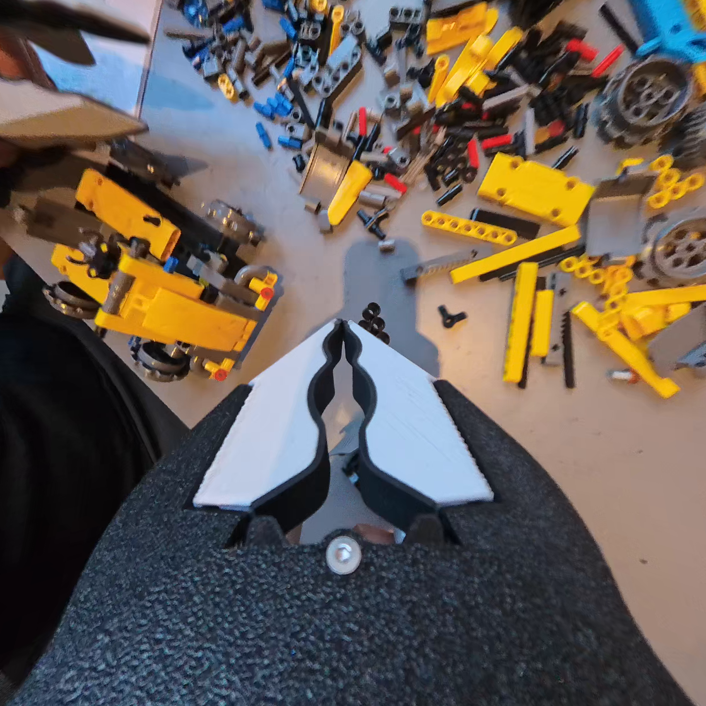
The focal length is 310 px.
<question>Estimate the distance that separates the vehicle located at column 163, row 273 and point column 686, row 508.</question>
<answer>0.33 meters</answer>
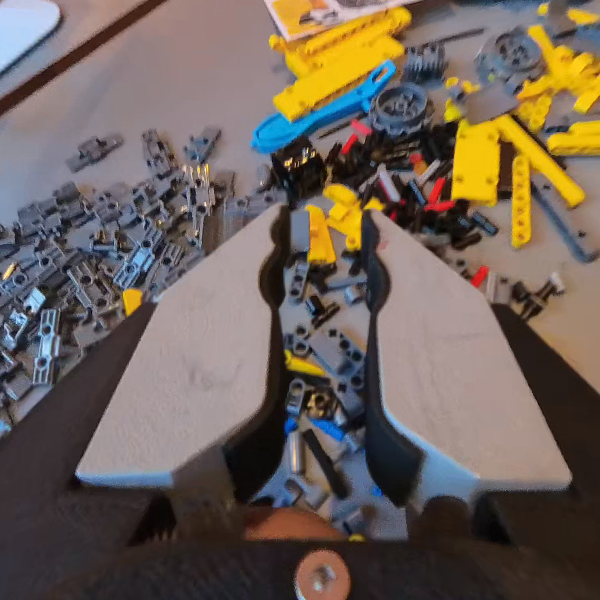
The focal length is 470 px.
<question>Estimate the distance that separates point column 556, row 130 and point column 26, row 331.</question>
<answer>0.31 meters</answer>
